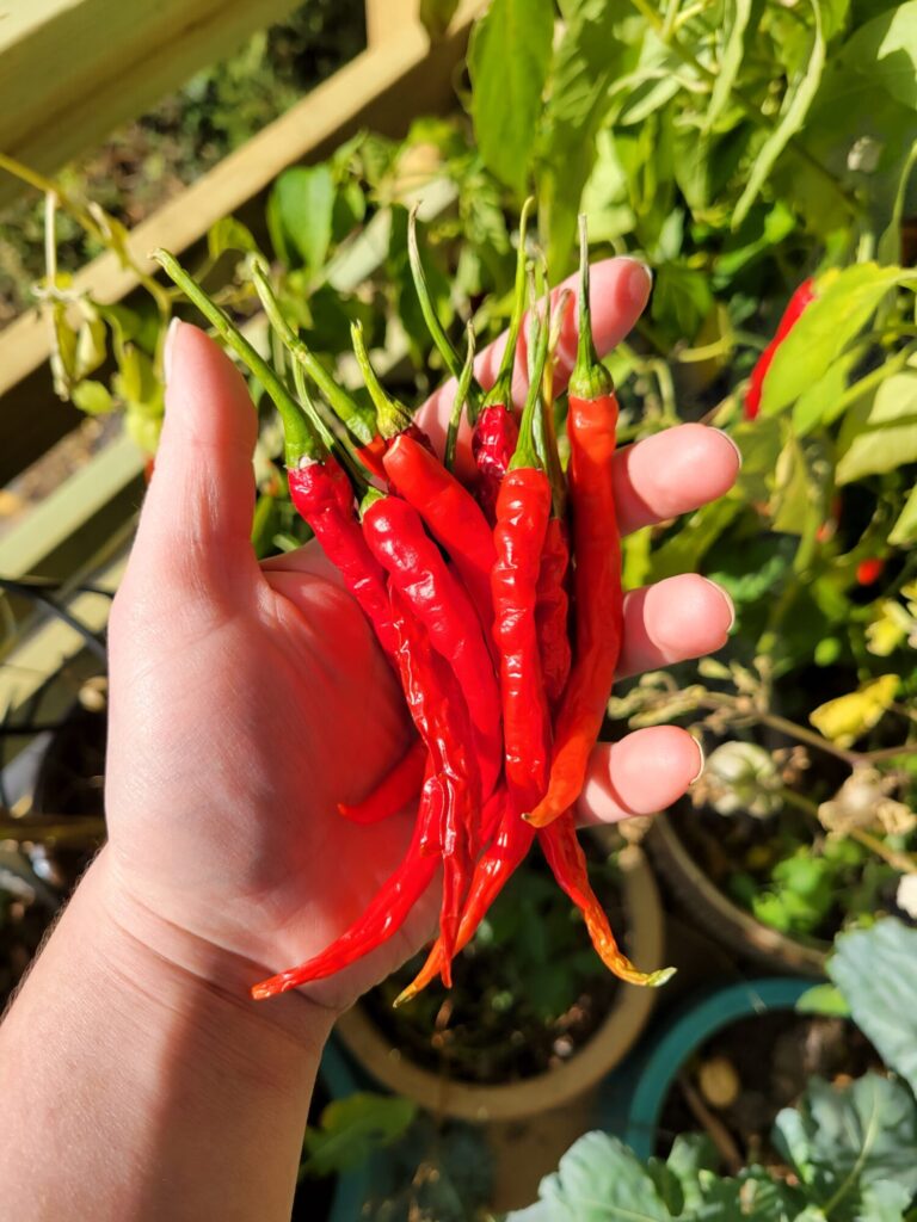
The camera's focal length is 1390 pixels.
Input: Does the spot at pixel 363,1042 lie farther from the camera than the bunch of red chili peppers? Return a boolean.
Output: True
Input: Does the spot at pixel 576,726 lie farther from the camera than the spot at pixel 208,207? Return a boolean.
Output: False
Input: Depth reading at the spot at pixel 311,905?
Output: The depth is 325 mm.
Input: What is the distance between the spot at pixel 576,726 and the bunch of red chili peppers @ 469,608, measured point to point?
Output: Looks like 38 mm.
